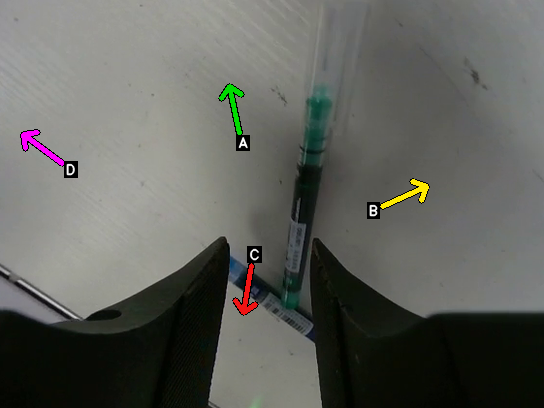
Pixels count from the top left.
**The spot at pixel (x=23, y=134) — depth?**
Maybe 18.9 centimetres.

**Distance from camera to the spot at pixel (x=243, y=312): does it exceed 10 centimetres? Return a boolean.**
True

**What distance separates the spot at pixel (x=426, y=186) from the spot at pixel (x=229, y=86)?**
Somewhere around 8.1 centimetres.

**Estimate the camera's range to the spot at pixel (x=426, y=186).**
It's roughly 13.7 centimetres from the lens.

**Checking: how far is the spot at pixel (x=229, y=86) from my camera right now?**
The depth is 13.8 centimetres.

